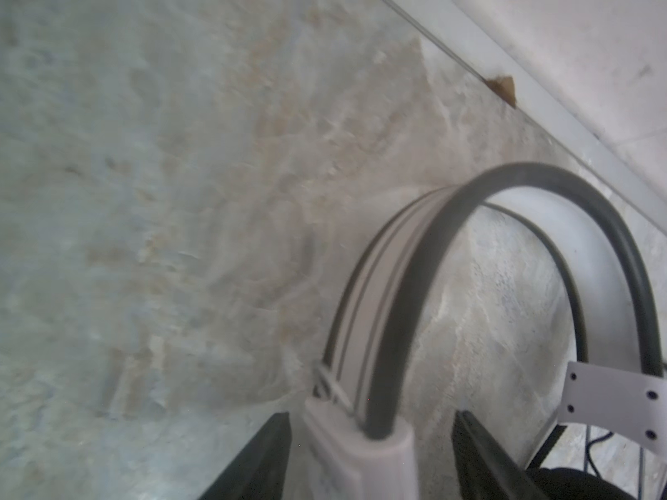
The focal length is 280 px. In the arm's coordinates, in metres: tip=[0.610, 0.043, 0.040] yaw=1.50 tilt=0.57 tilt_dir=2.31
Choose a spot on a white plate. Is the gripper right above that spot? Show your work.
White plate: at (621, 406)
Going straight down, the gripper lands at: (344, 392)
Error right in the image ≈ 0.104 m
Error up in the image ≈ -0.005 m
Image right, in the arm's axes = (cos(yaw), sin(yaw)) = (cos(1.50), sin(1.50)) = (0.071, 0.997)
Image up, in the arm's axes = (-sin(yaw), cos(yaw)) = (-0.997, 0.071)
Move = error right * image right + error up * image up = 0.104 * (0.071, 0.997) + (-0.005) * (-0.997, 0.071) = (0.012, 0.103) m
New position = tip + move = (0.610, 0.043) + (0.012, 0.103) = (0.622, 0.146) m
Length of the move = sqrt(0.012^2 + 0.103^2) = 0.104 m
Lined up (within 0.02 m)? 0.104 >= 0.02, so no
